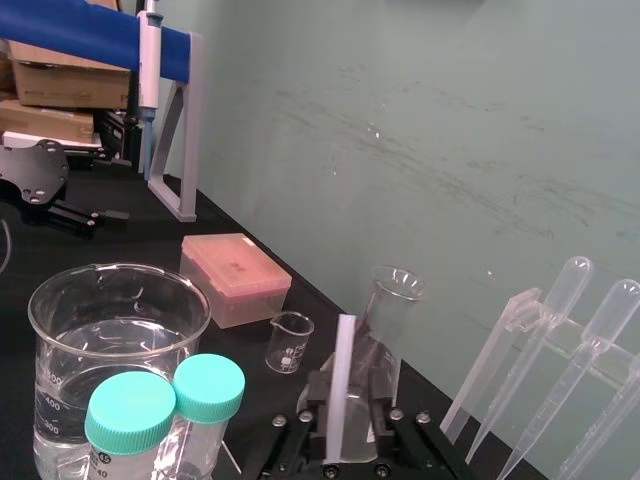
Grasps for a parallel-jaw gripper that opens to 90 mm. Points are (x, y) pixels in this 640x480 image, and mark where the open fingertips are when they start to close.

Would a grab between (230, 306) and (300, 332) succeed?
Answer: No

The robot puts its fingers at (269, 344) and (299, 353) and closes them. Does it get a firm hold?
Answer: No

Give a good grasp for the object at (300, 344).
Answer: [[255, 337], [315, 354]]

